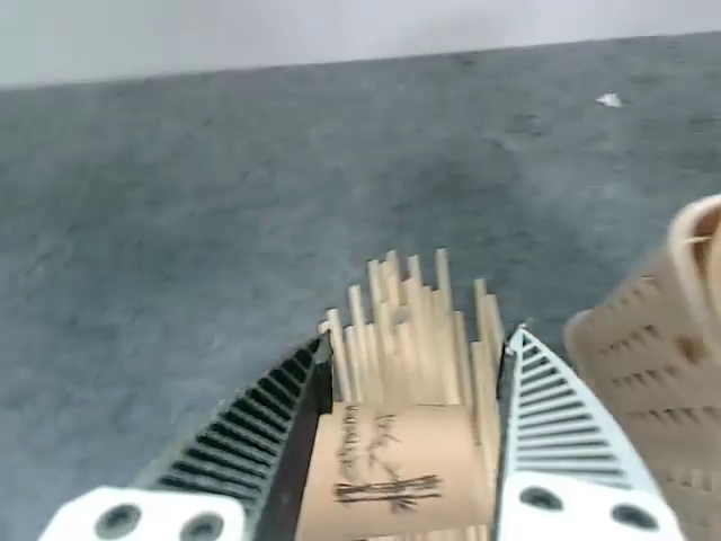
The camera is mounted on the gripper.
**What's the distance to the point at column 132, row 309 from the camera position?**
about 36.8 cm

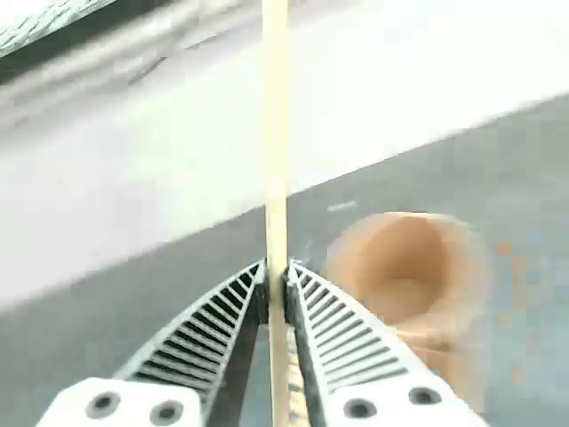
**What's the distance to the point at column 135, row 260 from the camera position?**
about 54.1 cm

